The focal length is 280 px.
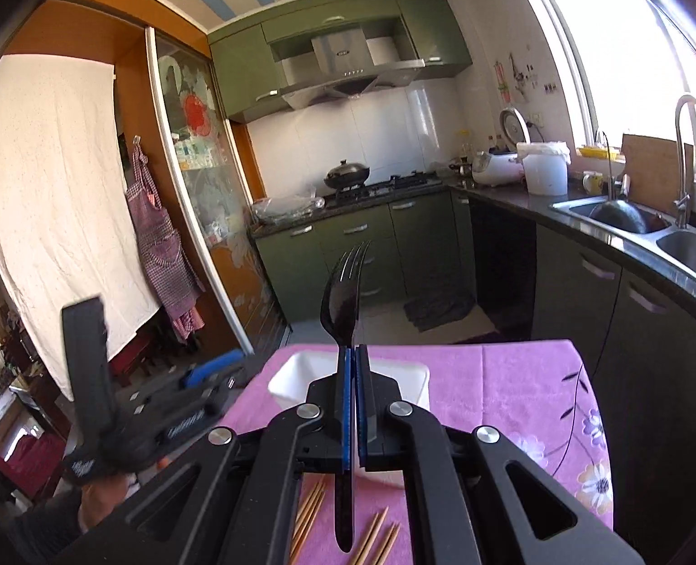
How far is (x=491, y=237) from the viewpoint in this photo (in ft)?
3.87

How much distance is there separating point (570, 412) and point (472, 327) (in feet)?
4.49

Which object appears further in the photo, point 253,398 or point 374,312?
point 374,312

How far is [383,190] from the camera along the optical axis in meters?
1.75

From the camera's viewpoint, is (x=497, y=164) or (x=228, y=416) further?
(x=497, y=164)

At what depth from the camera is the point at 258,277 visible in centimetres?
173.4

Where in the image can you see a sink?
[689,250]

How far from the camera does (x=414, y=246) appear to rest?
5.713ft

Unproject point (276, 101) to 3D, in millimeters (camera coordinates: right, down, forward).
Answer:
(-478, -1226, 1551)

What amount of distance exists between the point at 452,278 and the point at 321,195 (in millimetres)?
1162

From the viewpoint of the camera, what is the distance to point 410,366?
0.23 meters

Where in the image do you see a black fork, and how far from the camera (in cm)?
[343, 298], 13.5 cm

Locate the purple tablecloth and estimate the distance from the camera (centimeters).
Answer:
(509,389), 33.1 centimeters

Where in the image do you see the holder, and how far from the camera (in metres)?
(413, 375), 0.225 metres

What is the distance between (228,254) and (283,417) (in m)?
1.48

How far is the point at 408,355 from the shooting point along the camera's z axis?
0.47 metres

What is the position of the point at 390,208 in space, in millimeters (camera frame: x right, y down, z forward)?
(256, -451, 1637)

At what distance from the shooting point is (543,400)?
0.29 meters

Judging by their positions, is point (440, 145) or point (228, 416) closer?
point (228, 416)

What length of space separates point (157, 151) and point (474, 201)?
5.093 feet

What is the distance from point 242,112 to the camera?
1.56 meters
